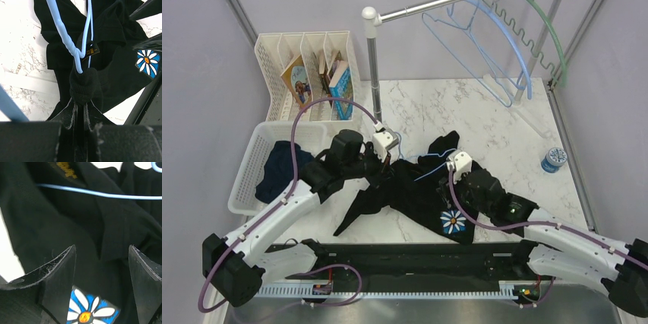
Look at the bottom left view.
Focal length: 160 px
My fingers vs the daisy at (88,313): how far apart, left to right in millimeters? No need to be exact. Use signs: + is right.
-19
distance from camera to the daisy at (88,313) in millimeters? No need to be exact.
215
